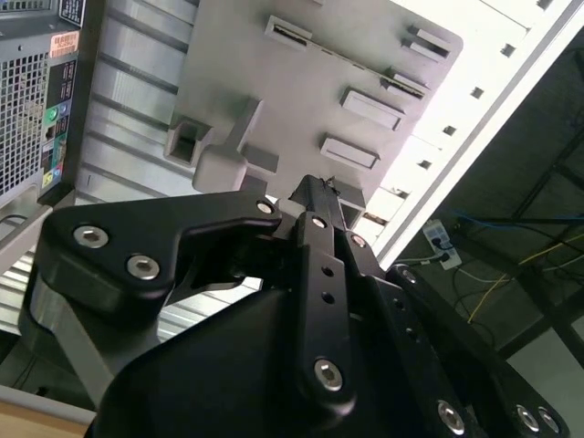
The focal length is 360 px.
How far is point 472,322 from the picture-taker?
1604 mm

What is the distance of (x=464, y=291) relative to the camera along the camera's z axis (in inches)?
60.06

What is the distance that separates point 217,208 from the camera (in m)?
0.101

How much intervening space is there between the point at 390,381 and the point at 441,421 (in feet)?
0.042

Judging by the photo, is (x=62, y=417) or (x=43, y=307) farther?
(x=62, y=417)

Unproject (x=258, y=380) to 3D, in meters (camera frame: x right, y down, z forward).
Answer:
(-0.006, 0.030, 0.065)

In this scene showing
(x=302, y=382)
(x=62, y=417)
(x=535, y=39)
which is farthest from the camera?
(x=62, y=417)

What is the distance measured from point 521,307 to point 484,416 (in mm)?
1781

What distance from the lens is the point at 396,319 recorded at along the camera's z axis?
0.086 metres

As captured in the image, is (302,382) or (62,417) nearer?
(302,382)

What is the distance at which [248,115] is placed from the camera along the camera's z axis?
29.5cm

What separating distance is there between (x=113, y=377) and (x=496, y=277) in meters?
1.678

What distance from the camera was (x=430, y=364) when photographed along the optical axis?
0.252ft

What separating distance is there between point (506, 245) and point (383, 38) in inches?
51.78

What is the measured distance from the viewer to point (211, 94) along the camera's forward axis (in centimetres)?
33.4

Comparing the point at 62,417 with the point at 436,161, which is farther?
the point at 62,417

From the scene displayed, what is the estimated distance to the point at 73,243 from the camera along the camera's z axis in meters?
0.068

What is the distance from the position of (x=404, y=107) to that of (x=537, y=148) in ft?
3.681

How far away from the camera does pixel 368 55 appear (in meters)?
0.309

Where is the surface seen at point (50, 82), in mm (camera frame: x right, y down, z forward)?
(-193, -108, 288)

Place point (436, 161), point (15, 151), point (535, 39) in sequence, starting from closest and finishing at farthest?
point (15, 151), point (535, 39), point (436, 161)

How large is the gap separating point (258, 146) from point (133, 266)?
29.8 cm

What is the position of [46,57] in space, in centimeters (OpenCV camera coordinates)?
(-18.4, -12.0, 26.9)
